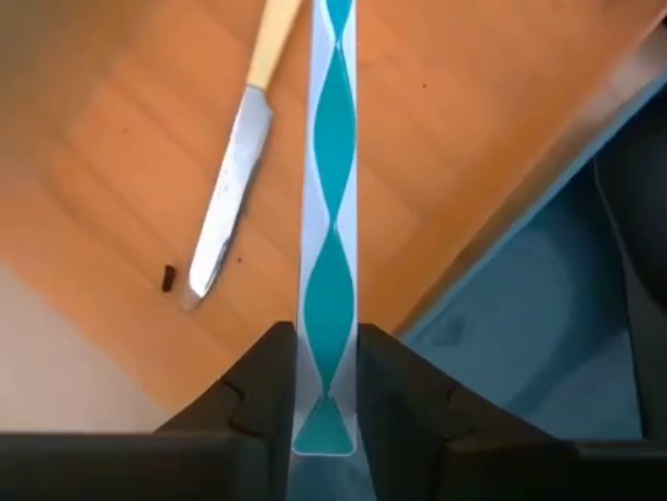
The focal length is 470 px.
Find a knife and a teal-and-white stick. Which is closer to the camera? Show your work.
Knife: at (254, 114), depth ≈ 21.5 cm
Teal-and-white stick: at (328, 282), depth ≈ 9.7 cm
Compare the depths: 9.7 < 21.5
Closer: teal-and-white stick
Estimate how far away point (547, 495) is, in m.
0.039
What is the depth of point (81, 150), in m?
0.231
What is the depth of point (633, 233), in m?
0.181
